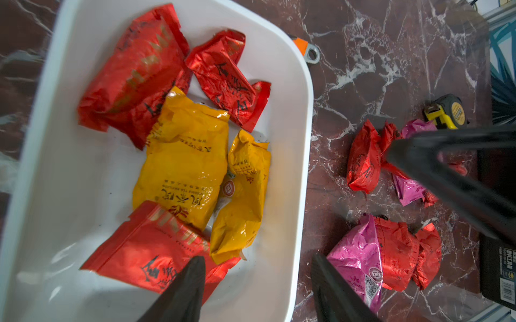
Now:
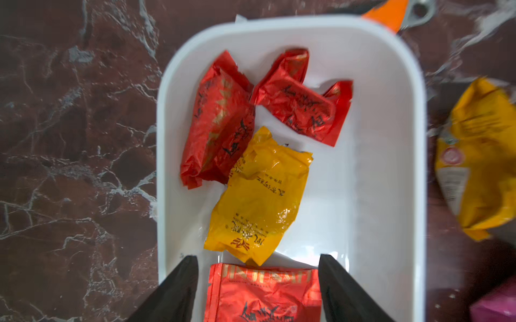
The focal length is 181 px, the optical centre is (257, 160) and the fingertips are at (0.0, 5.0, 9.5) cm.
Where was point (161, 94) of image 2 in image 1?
[67, 4]
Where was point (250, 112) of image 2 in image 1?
[185, 77]
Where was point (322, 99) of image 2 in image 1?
[249, 86]
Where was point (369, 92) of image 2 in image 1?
[281, 98]
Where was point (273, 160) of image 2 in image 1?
[193, 120]
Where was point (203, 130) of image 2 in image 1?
[126, 64]
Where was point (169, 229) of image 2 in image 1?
[42, 168]
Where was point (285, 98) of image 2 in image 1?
[218, 75]
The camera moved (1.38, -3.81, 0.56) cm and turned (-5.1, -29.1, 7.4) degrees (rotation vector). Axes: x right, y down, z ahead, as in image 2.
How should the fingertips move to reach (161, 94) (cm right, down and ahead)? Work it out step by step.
Same point in image 1: (67, 4)
Lens distortion: small
Corrected for the turn = (67, 4) rotated by (5.1, 29.1, -7.4) degrees = (182, 43)
Parallax in y = 43 - 94 = -51 px
Pixels from centre = 43 - 160 = -117 px
Depth = (focal length * move down - pixels from centre * move ahead) / parallax = (181 * (-3.81) - (-117) * 0.56) / (-51) = (-689.61 - (-65.52)) / (-51) = -624.09 / (-51) = 12.2 cm
Right of the camera ~ -6.5 cm
Down from the camera ~ -4.2 cm
Offset = (right, down, depth) - fingertips = (-6.5, -4.2, 12.2) - (0.0, 5.0, 9.5) = (-6.5, -9.2, 2.7) cm
Between the fingers? no
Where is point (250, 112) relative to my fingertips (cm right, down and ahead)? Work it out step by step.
Same point in image 1: (185, 77)
Lens distortion: small
Corrected for the turn = (185, 77) rotated by (5.1, 29.1, -7.4) degrees = (269, 68)
Parallax in y = 68 - 112 = -44 px
Pixels from centre = 68 - 160 = -92 px
Depth = (focal length * move down - pixels from centre * move ahead) / parallax = (181 * (-3.81) - (-92) * 0.56) / (-44) = (-689.61 - (-51.52)) / (-44) = -638.09 / (-44) = 14.5 cm
Right of the camera ~ -0.5 cm
Down from the camera ~ -3.6 cm
Offset = (right, down, depth) - fingertips = (-0.5, -3.6, 14.5) - (0.0, 5.0, 9.5) = (-0.5, -8.6, 5.0) cm
Between the fingers? no
